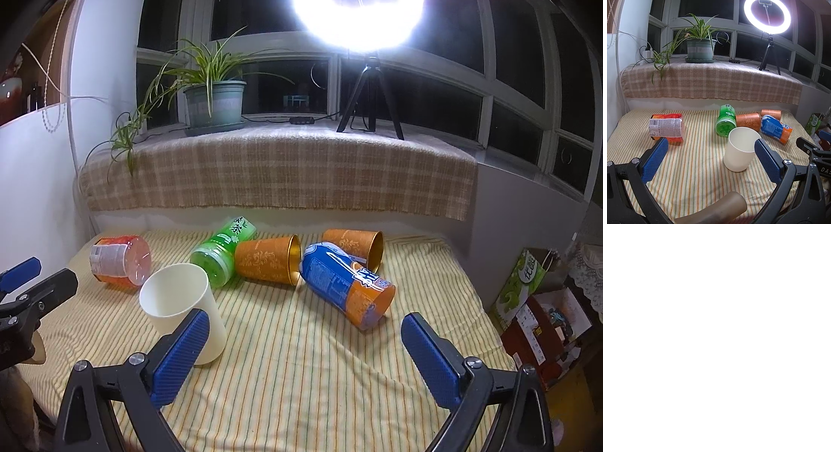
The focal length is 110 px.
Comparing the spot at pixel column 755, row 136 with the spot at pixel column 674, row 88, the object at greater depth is the spot at pixel column 674, row 88.
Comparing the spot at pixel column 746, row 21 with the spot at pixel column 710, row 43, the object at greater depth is the spot at pixel column 746, row 21.
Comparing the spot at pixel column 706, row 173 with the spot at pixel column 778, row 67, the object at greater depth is the spot at pixel column 778, row 67.
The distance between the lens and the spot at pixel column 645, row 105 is 40.9 cm.
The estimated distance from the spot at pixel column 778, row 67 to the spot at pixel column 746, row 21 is 84.5 cm.
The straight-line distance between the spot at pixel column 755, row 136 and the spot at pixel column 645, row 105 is 46.9 cm.
